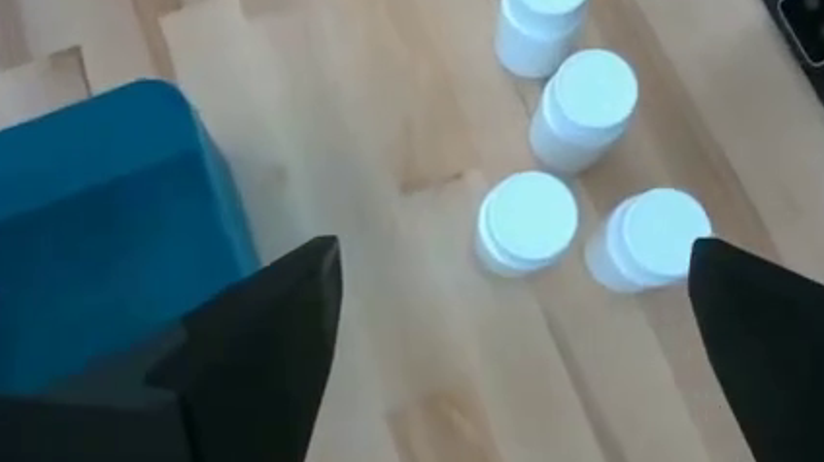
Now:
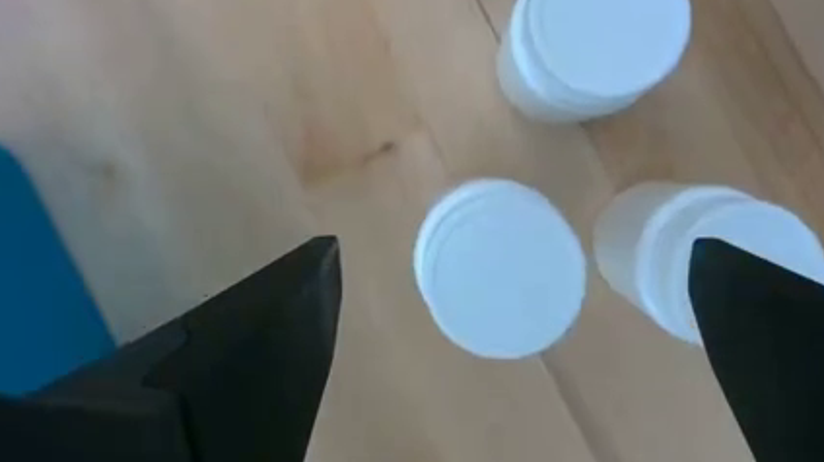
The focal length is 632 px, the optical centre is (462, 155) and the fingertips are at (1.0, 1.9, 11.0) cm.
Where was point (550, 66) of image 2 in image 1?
[563, 108]
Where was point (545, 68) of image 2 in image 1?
[560, 111]
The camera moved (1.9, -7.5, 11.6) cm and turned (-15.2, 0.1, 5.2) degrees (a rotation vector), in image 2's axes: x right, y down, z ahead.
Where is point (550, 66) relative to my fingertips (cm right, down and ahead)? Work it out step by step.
Match in image 1: (563, 108)
Lens distortion: small
Corrected for the turn = (563, 108) rotated by (15.2, -0.1, -5.2) degrees = (555, -78)
Disparity in y = -78 - 66 = -144 px
Pixels from centre = -78 - 155 = -233 px
Depth = (focal length * move down - pixels from centre * move ahead) / disparity = (632 * (-7.5) - (-233) * 11.6) / (-144) = (-4740 - (-2702.8)) / (-144) = -2037.2 / (-144) = 14.1 cm
Right of the camera = (x - centre x) * depth / focal length = (550 - 462) * 14.1 / 632 = 2.0 cm
Down from the camera = (y - centre y) * depth / focal length = (66 - 155) * 14.1 / 632 = -2.0 cm
From the fingertips = (right, down, depth) - fingertips = (2.0, -2.0, 14.1) - (1.0, 1.9, 11.0) = (1.0, -3.9, 3.1) cm
Would the fingertips close on that exact spot? no
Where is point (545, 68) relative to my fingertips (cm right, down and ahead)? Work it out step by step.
Match in image 1: (560, 111)
Lens distortion: small
Corrected for the turn = (560, 111) rotated by (15.2, -0.1, -5.2) degrees = (552, -74)
Disparity in y = -74 - 68 = -142 px
Pixels from centre = -74 - 155 = -229 px
Depth = (focal length * move down - pixels from centre * move ahead) / disparity = (632 * (-7.5) - (-229) * 11.6) / (-142) = (-4740 - (-2656.4)) / (-142) = -2083.6 / (-142) = 14.7 cm
Right of the camera = (x - centre x) * depth / focal length = (545 - 462) * 14.7 / 632 = 1.9 cm
Down from the camera = (y - centre y) * depth / focal length = (68 - 155) * 14.7 / 632 = -2.0 cm
From the fingertips = (right, down, depth) - fingertips = (1.9, -2.0, 14.7) - (1.0, 1.9, 11.0) = (0.9, -3.9, 3.7) cm
Would the fingertips close on that exact spot? no
